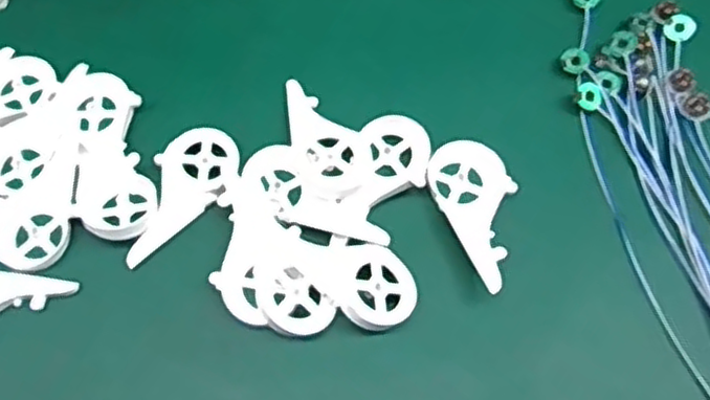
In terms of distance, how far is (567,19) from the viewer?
497 millimetres

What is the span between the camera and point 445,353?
400 millimetres

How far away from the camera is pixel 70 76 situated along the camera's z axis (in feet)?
1.444

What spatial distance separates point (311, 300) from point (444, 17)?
22.3cm

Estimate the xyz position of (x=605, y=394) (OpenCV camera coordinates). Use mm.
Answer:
(130, 101, 401)

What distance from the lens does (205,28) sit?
47.4 cm

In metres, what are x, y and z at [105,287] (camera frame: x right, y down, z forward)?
(-0.142, 0.050, 0.401)

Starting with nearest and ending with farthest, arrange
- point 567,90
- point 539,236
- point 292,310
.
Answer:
point 292,310
point 539,236
point 567,90

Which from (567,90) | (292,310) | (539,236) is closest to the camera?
(292,310)

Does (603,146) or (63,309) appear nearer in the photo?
(63,309)

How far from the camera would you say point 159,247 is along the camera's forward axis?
41.0 centimetres

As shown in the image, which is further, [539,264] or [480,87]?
[480,87]

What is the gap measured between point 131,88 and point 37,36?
88 millimetres

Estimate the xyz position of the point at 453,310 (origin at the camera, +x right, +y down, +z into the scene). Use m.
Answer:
(0.054, 0.061, 0.410)

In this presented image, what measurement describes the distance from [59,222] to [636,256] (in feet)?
1.099

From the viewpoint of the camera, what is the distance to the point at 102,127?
1.465 feet

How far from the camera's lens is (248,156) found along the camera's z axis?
1.419ft

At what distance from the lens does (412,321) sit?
1.337ft

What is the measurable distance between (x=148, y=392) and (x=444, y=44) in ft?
0.945

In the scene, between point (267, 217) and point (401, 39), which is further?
point (401, 39)

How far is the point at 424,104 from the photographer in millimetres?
467

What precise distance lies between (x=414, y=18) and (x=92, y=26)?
0.725 ft
